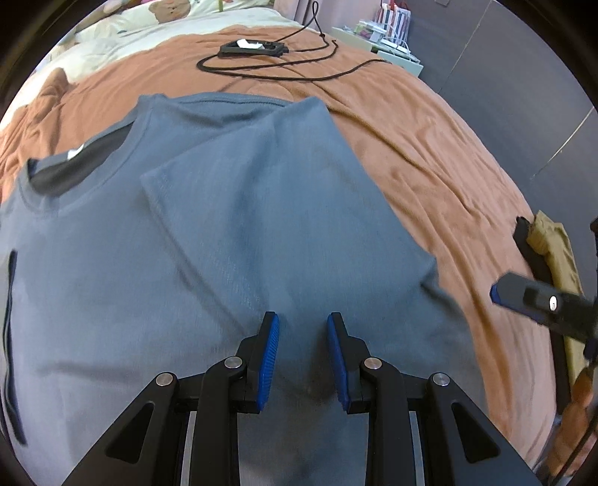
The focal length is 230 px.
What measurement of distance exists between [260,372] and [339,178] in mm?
142

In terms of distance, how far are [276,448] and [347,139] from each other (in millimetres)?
258

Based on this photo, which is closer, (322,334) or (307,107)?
(322,334)

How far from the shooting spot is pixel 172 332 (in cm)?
11.2

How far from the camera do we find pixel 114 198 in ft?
0.435

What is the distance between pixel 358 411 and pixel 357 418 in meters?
0.059

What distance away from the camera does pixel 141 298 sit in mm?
115

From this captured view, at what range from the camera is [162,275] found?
4.87 inches

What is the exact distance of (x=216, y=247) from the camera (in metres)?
0.130

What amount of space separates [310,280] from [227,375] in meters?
0.076

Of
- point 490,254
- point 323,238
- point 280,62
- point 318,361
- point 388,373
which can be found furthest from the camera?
point 280,62

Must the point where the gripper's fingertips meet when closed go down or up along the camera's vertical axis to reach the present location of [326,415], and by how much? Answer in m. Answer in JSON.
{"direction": "down", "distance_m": 0.053}

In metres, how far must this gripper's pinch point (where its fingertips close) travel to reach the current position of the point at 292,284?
0.021

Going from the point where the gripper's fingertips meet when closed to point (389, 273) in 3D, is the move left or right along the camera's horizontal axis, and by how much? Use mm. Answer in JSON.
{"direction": "right", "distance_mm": 58}

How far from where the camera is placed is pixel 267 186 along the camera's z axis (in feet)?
0.503

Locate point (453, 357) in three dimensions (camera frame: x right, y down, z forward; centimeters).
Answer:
(11.5, 7.4, 13.3)

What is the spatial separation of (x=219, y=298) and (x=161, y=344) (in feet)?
0.152

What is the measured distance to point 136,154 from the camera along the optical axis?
0.147 m

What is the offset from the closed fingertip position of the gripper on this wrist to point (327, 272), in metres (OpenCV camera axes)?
(0.017, -0.027, 0.005)

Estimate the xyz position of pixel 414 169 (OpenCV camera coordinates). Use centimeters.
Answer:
(12.1, -9.6, 21.0)

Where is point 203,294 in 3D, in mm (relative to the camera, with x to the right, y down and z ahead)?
(-56, 21, 122)

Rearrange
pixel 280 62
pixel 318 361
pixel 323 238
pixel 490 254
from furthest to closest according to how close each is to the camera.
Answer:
pixel 280 62
pixel 490 254
pixel 323 238
pixel 318 361

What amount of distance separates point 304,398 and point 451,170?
29.3 centimetres

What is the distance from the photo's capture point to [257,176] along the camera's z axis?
0.154m

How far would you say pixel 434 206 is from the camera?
192 millimetres

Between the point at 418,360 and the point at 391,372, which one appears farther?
the point at 418,360

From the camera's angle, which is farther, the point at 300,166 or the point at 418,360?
the point at 300,166
